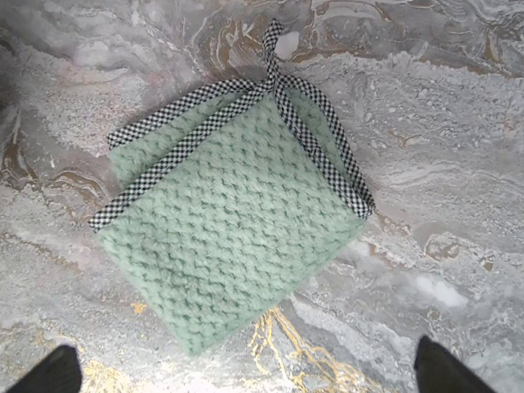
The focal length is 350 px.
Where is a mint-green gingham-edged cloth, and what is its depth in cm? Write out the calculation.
Pixel: (243, 203)
Edge pixels: (122, 269), (337, 119)
Size in the image = sqrt((337 - 122)^2 + (269 - 119)^2) = 262 px
Actual size ≈ 15.5 cm
Depth = focal length * actual size / size in the image = 350 * 15.5 / 262 = 20.7 cm
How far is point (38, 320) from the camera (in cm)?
22.5
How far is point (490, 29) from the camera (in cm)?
22.7
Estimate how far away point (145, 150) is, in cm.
21.5
